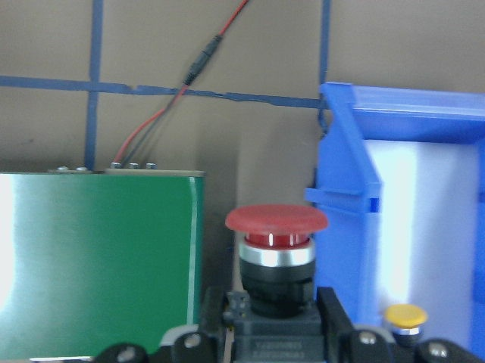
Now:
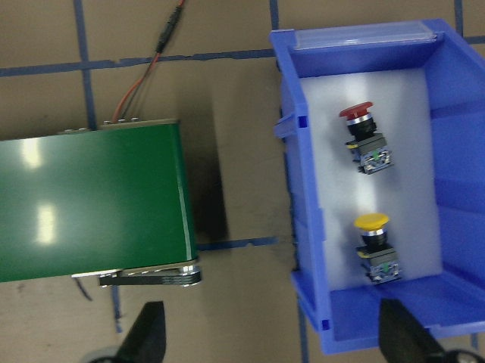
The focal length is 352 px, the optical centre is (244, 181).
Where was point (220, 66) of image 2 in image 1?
[253, 111]
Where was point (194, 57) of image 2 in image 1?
[225, 96]
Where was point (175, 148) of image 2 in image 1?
[198, 208]
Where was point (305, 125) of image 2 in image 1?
[377, 210]
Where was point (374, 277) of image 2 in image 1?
out of view
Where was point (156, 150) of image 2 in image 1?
[174, 207]
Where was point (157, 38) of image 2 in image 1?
[187, 68]
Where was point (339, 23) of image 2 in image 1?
[389, 83]
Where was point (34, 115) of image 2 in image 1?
[17, 137]
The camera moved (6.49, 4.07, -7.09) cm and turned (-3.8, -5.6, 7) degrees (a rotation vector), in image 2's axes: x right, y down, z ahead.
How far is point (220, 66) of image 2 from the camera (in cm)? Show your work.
Same point in image 1: (253, 111)
Lens distortion: small
Without the rotation = (253, 111) rotated by (3.8, 5.6, -7) degrees = (278, 83)
Parallax in x = 278 − 220 = 58 px
Pixels from centre = 278 − 244 = 34 px
Depth = (focal length × move right − pixels from centre × move ahead) ÷ parallax = (352 × 6.49 − 34 × (-7.09)) ÷ 58 = (2284.48 − (-241.06)) ÷ 58 = 2525.54 ÷ 58 = 43.5 cm
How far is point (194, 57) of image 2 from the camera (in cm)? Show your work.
Same point in image 1: (225, 96)
Lens distortion: small
Without the rotation = (225, 96) rotated by (3.8, 5.6, -7) degrees = (247, 72)
Parallax in x = 247 − 194 = 53 px
Pixels from centre = 247 − 244 = 3 px
Depth = (focal length × move right − pixels from centre × move ahead) ÷ parallax = (352 × 6.49 − 3 × (-7.09)) ÷ 53 = (2284.48 − (-21.27)) ÷ 53 = 2305.75 ÷ 53 = 43.5 cm
